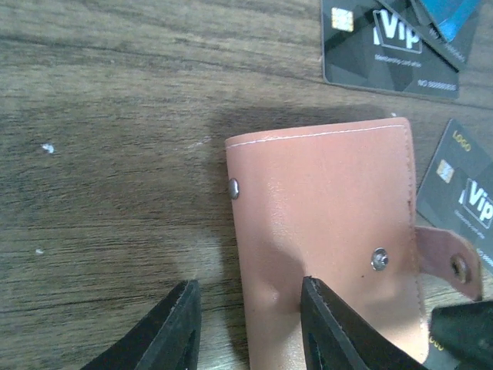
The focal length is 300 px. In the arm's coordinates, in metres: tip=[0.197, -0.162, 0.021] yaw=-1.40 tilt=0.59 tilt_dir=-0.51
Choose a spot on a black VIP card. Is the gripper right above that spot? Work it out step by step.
Black VIP card: pixel (372, 52)
Where the gripper would land: (251, 297)
Gap right in the image ≈ 0.063 m
Gap up in the image ≈ 0.095 m
Image right, in the arm's axes = (cos(yaw), sin(yaw)) = (cos(-1.40), sin(-1.40)) = (0.170, -0.985)
Image up, in the arm's axes = (-sin(yaw), cos(yaw)) = (0.985, 0.170)
Move = gap right × image right + gap up × image up = 0.063 × (0.170, -0.985) + 0.095 × (0.985, 0.170) = (0.104, -0.046) m
Goal = tip + move = (0.197, -0.162) + (0.104, -0.046) = (0.301, -0.208) m
Length of the move = √(0.104² + (-0.046)²) = 0.114 m
Lined up (within 0.02 m)? 0.114 ≥ 0.02, so no
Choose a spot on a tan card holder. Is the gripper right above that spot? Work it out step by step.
Tan card holder: pixel (322, 194)
Where the gripper would land: (251, 297)
Gap right in the image ≈ 0.024 m
Gap up in the image ≈ 0.032 m
Image right, in the arm's axes = (cos(yaw), sin(yaw)) = (cos(-1.40), sin(-1.40)) = (0.170, -0.985)
Image up, in the arm's axes = (-sin(yaw), cos(yaw)) = (0.985, 0.170)
Move = gap right × image right + gap up × image up = 0.024 × (0.170, -0.985) + 0.032 × (0.985, 0.170) = (0.036, -0.018) m
Goal = tip + move = (0.197, -0.162) + (0.036, -0.018) = (0.233, -0.180) m
Length of the move = √(0.036² + (-0.018)²) = 0.040 m
Lined up (within 0.02 m)? 0.040 ≥ 0.02, so no
